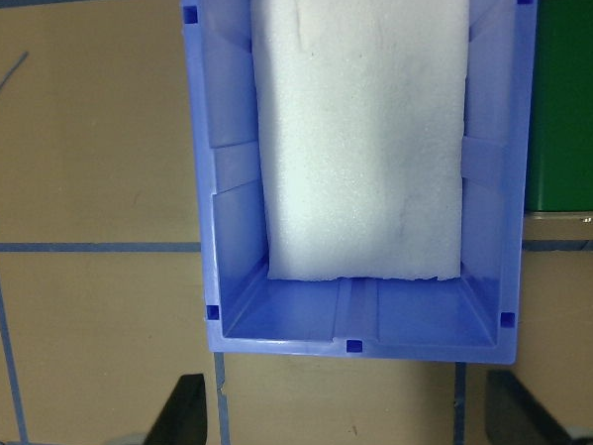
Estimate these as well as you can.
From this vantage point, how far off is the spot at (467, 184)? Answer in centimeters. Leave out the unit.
36.0
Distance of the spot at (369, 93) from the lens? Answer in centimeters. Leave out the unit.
36.9
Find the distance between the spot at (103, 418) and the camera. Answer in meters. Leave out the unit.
0.507
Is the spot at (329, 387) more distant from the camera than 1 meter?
no
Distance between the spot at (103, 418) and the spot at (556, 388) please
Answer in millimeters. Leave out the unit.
466
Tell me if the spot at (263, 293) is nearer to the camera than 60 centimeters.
yes
